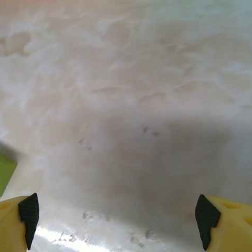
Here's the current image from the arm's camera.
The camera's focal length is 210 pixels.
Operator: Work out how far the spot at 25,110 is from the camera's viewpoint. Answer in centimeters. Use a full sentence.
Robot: From the viewpoint of this photo, the spot at 25,110 is 18 cm away.
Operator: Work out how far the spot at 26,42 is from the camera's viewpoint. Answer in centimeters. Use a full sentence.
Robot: From the viewpoint of this photo, the spot at 26,42 is 20 cm away.
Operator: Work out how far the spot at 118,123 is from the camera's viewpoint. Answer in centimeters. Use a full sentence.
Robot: From the viewpoint of this photo, the spot at 118,123 is 16 cm away.
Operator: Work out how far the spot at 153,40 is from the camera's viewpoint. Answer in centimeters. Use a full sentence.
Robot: From the viewpoint of this photo, the spot at 153,40 is 17 cm away.
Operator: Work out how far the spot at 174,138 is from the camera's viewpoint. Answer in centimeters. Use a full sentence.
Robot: From the viewpoint of this photo, the spot at 174,138 is 15 cm away.
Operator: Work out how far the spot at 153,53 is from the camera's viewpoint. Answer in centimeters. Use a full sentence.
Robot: From the viewpoint of this photo, the spot at 153,53 is 17 cm away.
